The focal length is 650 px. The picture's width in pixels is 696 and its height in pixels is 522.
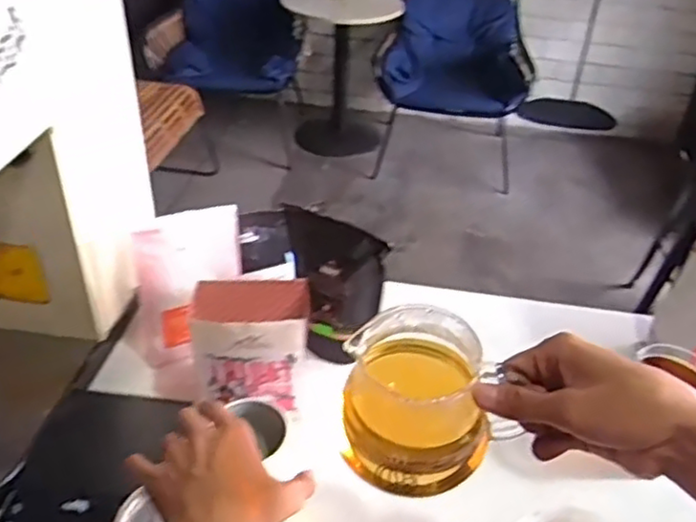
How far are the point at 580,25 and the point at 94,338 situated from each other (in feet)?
8.06

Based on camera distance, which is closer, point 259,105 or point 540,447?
point 540,447

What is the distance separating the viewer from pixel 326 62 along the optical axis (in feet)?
8.88

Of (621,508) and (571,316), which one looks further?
(571,316)

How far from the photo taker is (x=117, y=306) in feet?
2.60

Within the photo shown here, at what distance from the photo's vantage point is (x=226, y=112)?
2.50 meters

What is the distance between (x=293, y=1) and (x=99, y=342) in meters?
2.17

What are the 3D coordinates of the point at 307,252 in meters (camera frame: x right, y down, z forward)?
(-0.044, -0.010, 0.730)

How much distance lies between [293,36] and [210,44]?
476 millimetres

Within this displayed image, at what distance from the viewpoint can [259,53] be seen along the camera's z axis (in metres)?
2.52

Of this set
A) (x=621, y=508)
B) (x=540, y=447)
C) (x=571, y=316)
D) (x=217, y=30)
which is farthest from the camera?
(x=217, y=30)

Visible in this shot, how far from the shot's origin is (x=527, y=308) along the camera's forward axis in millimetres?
893

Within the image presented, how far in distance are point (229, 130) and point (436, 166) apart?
82.0 cm

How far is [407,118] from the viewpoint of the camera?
257.5 centimetres

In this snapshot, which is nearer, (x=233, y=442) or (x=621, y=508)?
(x=233, y=442)

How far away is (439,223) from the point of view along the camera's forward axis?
2.63 meters

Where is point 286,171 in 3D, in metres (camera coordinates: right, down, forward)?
(-0.254, -0.376, 2.732)

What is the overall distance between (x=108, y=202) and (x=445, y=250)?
200.0 cm

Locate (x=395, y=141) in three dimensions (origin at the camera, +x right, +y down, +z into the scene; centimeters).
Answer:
(19.1, -47.9, 259.3)

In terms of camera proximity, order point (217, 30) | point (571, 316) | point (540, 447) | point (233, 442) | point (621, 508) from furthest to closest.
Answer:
point (217, 30) → point (571, 316) → point (621, 508) → point (233, 442) → point (540, 447)

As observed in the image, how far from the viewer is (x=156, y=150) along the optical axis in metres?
2.18

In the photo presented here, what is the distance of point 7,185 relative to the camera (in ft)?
2.27

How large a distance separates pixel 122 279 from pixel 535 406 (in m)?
0.56
